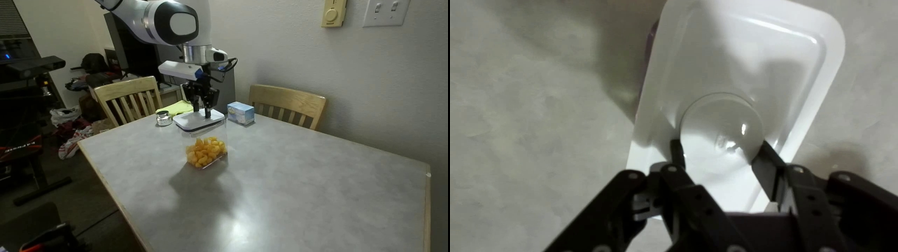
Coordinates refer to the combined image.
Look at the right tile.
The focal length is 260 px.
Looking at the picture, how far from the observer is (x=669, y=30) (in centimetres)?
14.5

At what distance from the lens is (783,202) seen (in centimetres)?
12.4

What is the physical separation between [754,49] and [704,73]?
32 millimetres

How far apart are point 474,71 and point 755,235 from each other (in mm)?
360

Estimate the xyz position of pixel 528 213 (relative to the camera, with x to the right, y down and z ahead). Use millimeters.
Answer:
(-215, 126, 379)

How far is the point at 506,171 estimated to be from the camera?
1.161 feet

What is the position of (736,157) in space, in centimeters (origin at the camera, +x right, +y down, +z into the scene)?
(4.0, 2.0, 16.5)

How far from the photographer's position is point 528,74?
312 mm

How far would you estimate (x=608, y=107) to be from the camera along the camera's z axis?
33.3 centimetres

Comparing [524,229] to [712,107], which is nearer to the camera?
[712,107]

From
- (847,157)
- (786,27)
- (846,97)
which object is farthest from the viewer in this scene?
(847,157)

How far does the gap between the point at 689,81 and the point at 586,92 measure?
20.5 cm

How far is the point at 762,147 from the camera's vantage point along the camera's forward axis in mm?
156

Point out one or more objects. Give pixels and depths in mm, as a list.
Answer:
- lid (730, 77): 158 mm
- round knob (721, 126): 158 mm

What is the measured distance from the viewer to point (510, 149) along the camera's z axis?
0.344 m

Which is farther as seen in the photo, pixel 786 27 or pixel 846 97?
pixel 846 97

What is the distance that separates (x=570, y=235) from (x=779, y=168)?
101 mm

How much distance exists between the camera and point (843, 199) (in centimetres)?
11.3
